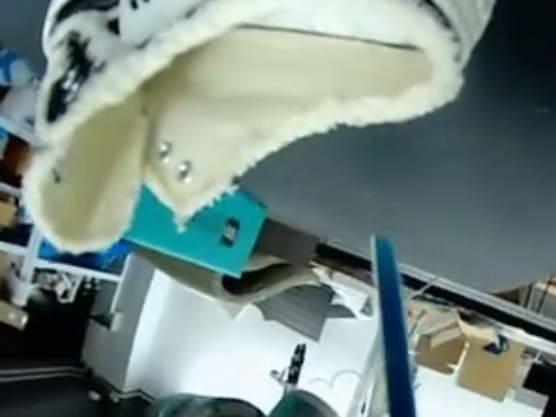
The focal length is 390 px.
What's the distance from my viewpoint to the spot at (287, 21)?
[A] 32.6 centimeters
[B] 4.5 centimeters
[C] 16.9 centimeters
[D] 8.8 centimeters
[C] 16.9 centimeters
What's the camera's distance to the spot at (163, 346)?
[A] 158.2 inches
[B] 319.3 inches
[A] 158.2 inches
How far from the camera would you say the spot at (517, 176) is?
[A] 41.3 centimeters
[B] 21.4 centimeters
[B] 21.4 centimeters
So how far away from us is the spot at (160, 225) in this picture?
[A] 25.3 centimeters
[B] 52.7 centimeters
[B] 52.7 centimeters
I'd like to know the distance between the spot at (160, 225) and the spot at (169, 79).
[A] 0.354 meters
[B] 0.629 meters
[A] 0.354 meters
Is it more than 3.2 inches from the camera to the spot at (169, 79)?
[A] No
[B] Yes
[B] Yes
